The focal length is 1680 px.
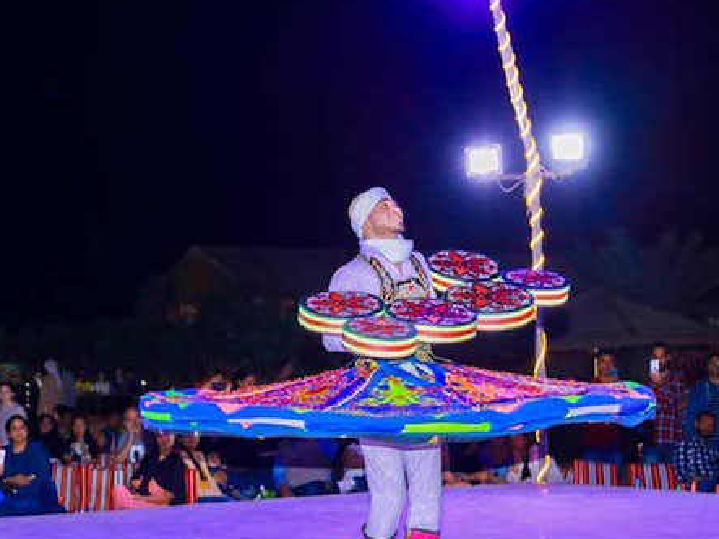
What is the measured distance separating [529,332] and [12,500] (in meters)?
31.7

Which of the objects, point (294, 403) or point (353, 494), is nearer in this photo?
point (294, 403)

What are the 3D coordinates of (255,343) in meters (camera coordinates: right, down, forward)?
(-2.51, 1.78, 40.55)

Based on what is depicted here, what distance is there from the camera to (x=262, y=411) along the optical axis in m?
6.98

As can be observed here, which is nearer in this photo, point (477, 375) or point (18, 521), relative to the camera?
point (477, 375)

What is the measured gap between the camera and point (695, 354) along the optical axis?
24.4 metres

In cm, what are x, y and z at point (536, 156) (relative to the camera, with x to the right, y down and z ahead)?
(136, -87, 1304)

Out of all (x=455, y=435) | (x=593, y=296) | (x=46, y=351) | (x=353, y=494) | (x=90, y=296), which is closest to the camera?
(x=455, y=435)

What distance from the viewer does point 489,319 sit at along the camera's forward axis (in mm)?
7239

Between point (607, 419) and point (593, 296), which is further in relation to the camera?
point (593, 296)

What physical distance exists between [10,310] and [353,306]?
58899 millimetres

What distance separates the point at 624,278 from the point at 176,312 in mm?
16047

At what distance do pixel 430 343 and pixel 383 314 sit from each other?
0.77 feet

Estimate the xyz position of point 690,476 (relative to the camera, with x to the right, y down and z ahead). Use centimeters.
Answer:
(270, 169, 1369)

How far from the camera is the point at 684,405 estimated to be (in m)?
15.7

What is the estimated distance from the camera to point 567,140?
43.4 ft

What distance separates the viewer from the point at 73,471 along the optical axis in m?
12.9

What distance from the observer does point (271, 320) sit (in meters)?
41.5

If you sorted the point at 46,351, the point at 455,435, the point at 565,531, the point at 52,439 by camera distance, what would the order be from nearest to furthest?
the point at 455,435 < the point at 565,531 < the point at 52,439 < the point at 46,351

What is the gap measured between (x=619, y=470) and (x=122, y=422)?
4.44 m

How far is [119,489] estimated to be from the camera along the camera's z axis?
40.6 ft

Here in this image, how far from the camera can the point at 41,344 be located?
38.1 meters

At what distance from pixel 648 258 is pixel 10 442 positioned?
40.6 metres
